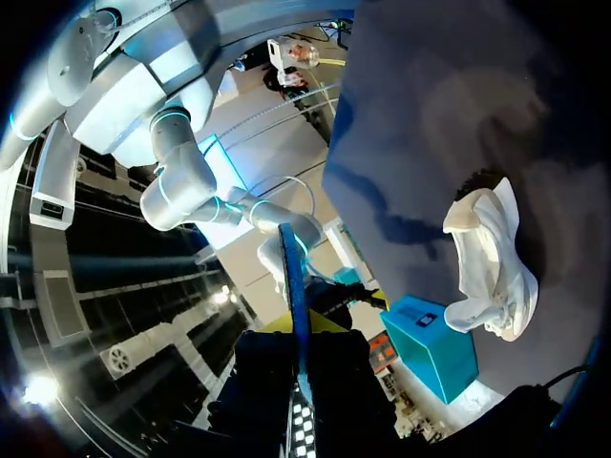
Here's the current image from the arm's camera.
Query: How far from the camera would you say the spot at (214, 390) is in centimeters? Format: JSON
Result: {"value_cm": 378}
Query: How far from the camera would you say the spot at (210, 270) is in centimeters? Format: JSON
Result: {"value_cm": 601}
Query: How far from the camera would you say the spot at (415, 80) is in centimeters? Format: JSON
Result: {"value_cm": 21}
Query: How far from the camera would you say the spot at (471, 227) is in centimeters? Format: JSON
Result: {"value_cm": 17}
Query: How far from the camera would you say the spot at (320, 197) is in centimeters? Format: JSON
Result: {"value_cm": 226}
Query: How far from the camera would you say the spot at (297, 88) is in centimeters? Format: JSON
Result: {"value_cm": 199}
